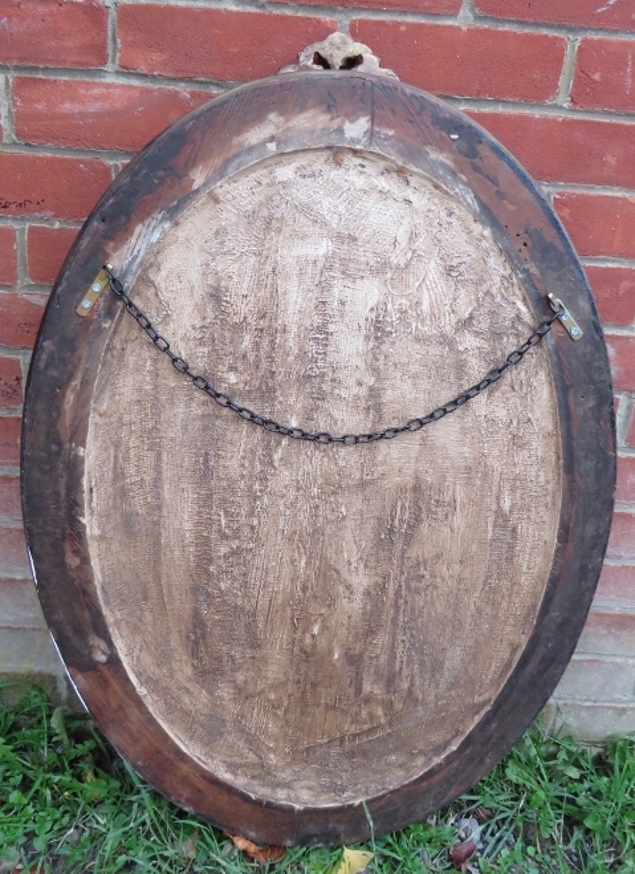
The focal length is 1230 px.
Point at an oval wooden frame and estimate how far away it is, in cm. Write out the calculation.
Pixel: (80, 364)
Edge pixels: (265, 841), (345, 77)
Span in pixels = √((345 - 265)² + (841 - 77)²) = 768 px
Physical span ≈ 71.1 cm
Distance = focal length × physical span / span in pixels = 1230 × 71.1 / 768 = 113.9 cm
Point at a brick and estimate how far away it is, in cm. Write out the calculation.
Pixel: (467, 59)
Edge pixels: (353, 35), (560, 74)
Span in pixels = √((560 - 353)² + (74 - 35)²) = 211 px
Physical span ≈ 20.4 cm
Distance = focal length × physical span / span in pixels = 1230 × 20.4 / 211 = 118.9 cm
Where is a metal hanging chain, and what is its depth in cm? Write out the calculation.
Pixel: (326, 435)
Edge pixels: (175, 368), (577, 336)
Span in pixels = √((577 - 175)² + (368 - 336)²) = 403 px
Physical span ≈ 37.4 cm
Distance = focal length × physical span / span in pixels = 1230 × 37.4 / 403 = 114.1 cm
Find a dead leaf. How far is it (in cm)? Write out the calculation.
Pixel: (257, 850)
Edge pixels: (223, 833), (280, 858)
Span in pixels = √((280 - 223)² + (858 - 833)²) = 62 px
Physical span ≈ 6.3 cm
Distance = focal length × physical span / span in pixels = 1230 × 6.3 / 62 = 125.0 cm
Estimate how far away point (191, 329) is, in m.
1.136
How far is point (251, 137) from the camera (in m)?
1.098
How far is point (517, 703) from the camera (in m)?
1.227
